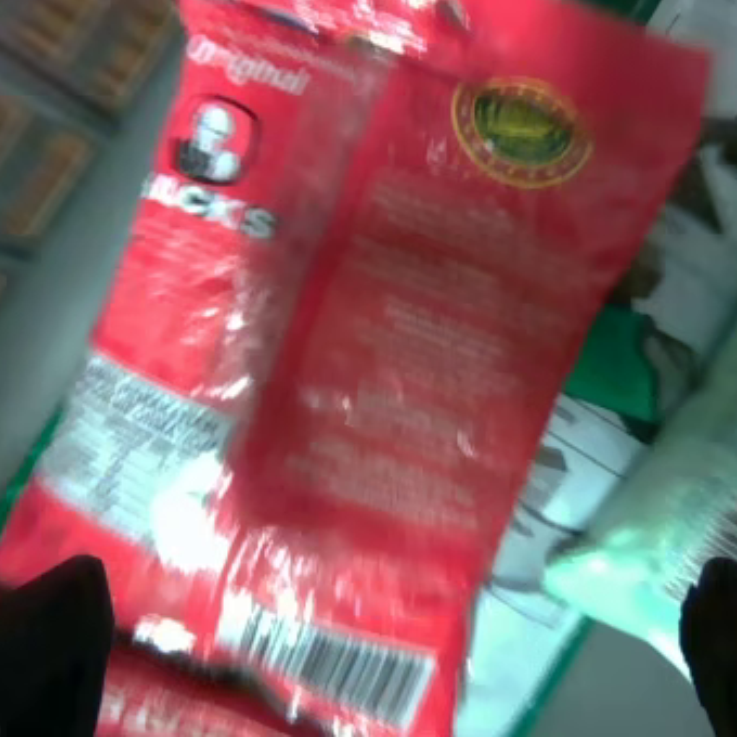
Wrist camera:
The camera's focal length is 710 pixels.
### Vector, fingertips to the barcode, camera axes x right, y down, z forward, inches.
(-0.5, 1.1, 1.7)

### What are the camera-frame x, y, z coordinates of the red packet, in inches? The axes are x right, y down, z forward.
(-0.2, -0.2, 5.3)

